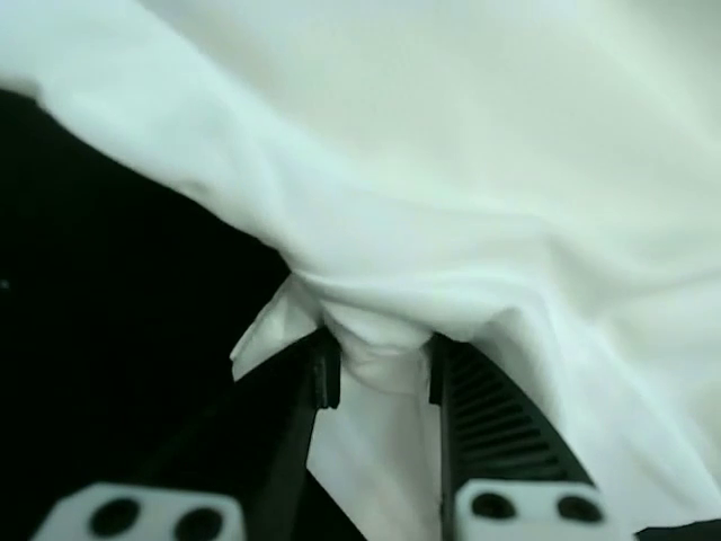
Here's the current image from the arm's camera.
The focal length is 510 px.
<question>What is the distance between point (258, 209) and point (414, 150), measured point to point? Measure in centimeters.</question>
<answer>3.9 cm</answer>
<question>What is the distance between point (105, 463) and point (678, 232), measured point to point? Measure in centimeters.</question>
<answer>16.4 cm</answer>
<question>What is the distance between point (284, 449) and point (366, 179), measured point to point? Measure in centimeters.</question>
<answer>6.3 cm</answer>
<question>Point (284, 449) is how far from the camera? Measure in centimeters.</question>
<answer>9.1 cm</answer>
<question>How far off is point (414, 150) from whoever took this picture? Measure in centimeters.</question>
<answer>12.2 cm</answer>
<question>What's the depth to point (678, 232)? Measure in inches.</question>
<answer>5.0 in</answer>
